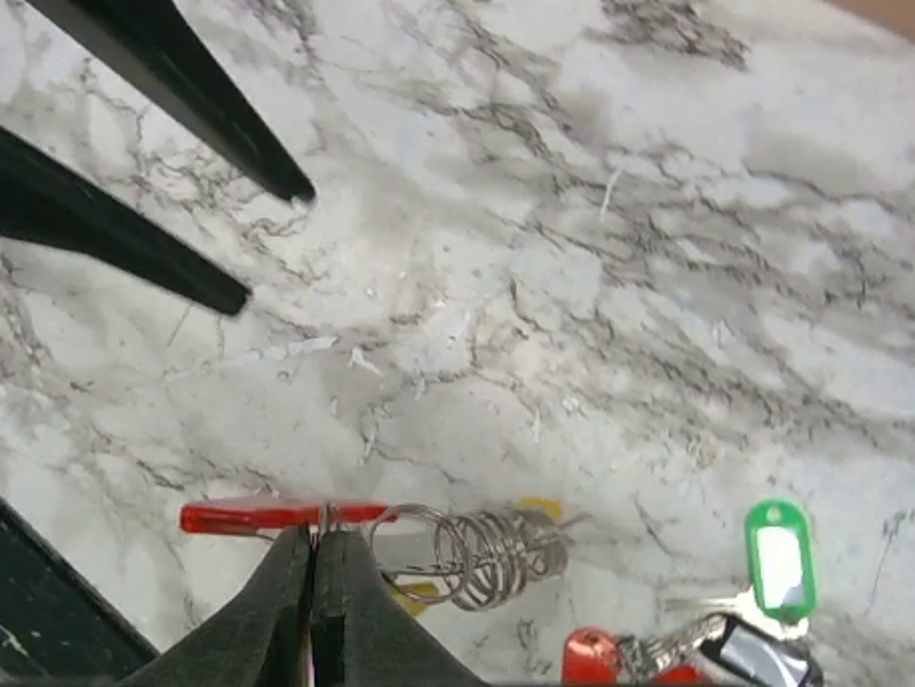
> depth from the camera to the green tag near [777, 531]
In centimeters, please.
About 31.3 cm from the camera.
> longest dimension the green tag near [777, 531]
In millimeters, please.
Best guess, 47 mm.
